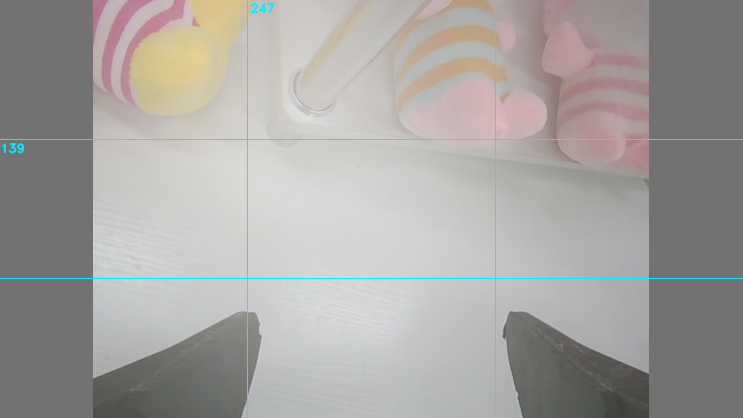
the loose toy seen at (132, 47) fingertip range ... 19.5 cm
